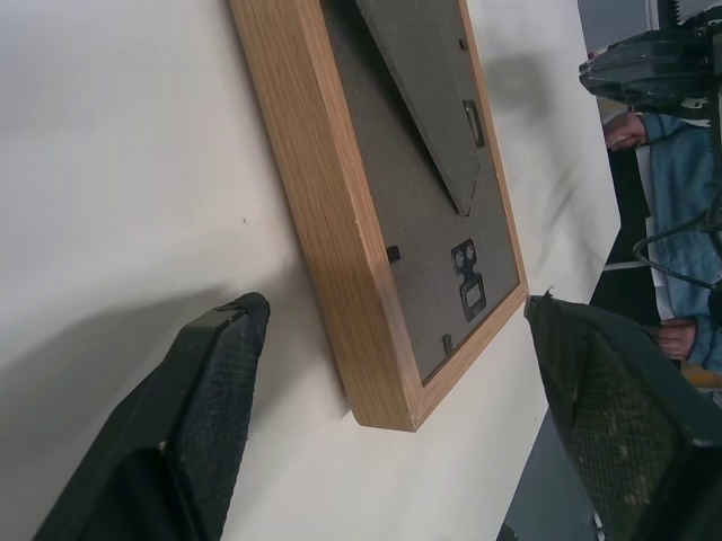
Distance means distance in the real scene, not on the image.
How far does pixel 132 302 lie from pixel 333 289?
0.049m

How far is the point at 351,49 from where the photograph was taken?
11.8 centimetres

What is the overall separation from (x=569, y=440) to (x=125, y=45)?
12.1cm

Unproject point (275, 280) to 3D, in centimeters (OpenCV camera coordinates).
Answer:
(-2.3, 0.2, 12.3)

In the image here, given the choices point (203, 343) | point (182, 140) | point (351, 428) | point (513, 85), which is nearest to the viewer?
point (203, 343)

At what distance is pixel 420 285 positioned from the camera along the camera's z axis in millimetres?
132

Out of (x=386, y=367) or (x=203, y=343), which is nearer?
(x=203, y=343)

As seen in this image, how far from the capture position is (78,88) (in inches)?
3.43

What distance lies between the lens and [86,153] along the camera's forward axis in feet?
0.285

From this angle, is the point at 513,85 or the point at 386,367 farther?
the point at 513,85

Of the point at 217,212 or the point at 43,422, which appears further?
the point at 217,212

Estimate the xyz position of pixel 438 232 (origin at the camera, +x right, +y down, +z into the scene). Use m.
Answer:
(0.025, -0.013, 0.144)

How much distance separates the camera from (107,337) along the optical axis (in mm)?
87

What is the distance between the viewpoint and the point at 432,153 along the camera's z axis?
142 millimetres

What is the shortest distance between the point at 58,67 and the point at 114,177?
0.073 feet

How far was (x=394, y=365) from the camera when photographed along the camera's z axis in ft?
0.386

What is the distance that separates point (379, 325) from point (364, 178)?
38mm

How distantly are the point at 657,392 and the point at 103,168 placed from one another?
0.343 ft

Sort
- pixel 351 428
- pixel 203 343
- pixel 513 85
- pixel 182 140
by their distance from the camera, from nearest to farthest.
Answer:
pixel 203 343 < pixel 182 140 < pixel 351 428 < pixel 513 85

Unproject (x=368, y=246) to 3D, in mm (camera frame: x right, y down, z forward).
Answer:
(2, -7, 114)

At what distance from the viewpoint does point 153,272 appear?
96mm

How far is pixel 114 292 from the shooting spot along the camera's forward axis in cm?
8.9
